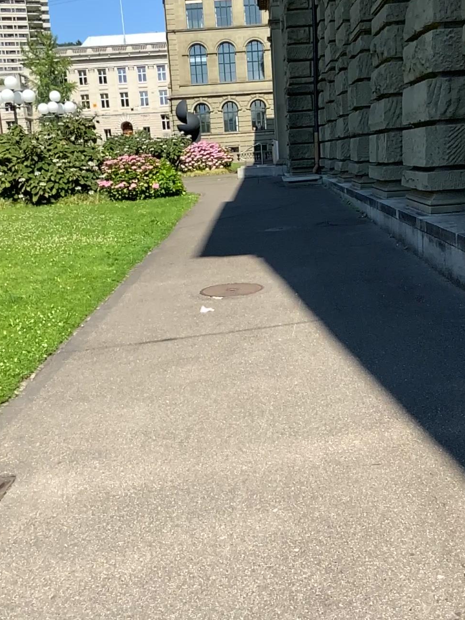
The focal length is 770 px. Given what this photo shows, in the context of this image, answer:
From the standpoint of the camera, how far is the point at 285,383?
4.70 metres

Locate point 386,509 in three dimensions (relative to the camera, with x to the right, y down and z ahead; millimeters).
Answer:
(622, 808, 3073)

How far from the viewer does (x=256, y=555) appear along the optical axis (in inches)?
111

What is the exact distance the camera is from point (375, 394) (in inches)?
175

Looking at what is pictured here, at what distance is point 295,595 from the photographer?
2.54m

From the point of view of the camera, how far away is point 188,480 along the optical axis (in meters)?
3.52

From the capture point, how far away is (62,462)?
386 cm

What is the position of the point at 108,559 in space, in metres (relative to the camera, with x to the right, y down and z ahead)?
(-0.47, 0.94, 2.89)

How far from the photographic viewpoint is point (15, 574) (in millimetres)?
2863

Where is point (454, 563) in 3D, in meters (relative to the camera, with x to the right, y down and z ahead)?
(0.77, 0.88, 2.62)

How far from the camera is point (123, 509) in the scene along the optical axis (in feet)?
10.8

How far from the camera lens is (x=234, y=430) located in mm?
4076
